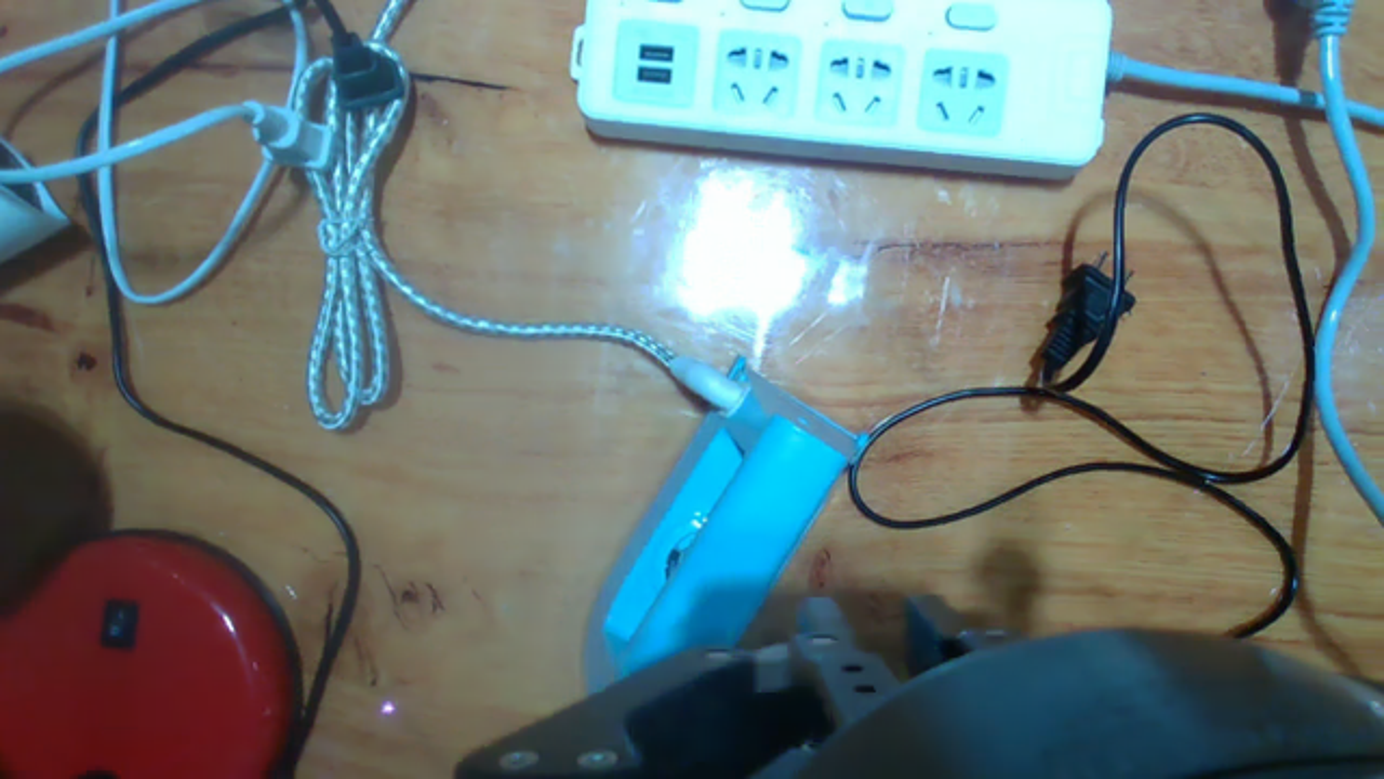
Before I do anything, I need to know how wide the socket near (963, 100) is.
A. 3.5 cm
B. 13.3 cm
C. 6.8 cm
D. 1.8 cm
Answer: A
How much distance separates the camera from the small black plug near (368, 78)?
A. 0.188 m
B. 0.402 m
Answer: B
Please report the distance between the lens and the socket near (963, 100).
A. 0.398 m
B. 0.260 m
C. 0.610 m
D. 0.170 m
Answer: A
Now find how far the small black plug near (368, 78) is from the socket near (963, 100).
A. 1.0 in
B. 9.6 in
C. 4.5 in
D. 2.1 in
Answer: B
